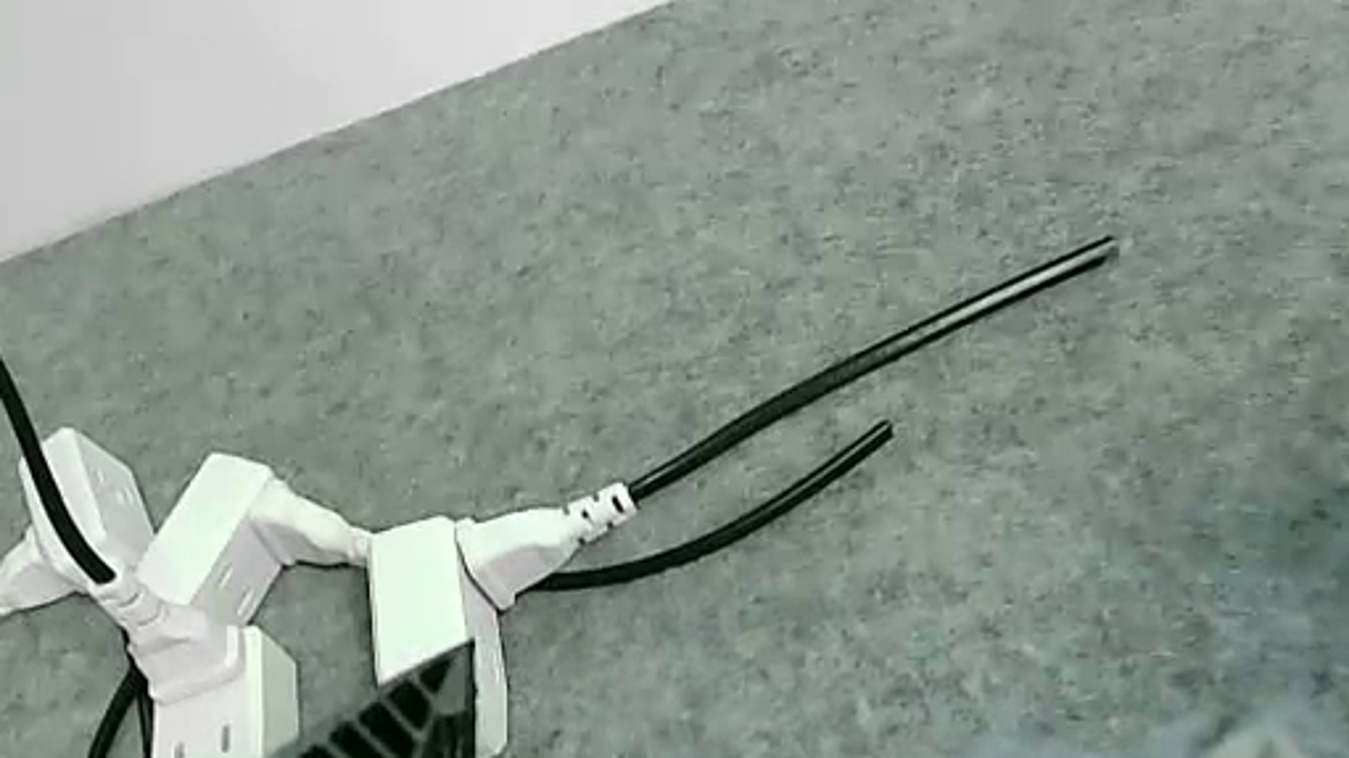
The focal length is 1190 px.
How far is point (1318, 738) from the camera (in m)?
0.197
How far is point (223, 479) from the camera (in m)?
0.305
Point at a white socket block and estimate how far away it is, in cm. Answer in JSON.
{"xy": [431, 611], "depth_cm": 24.8}
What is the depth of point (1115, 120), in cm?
30.3
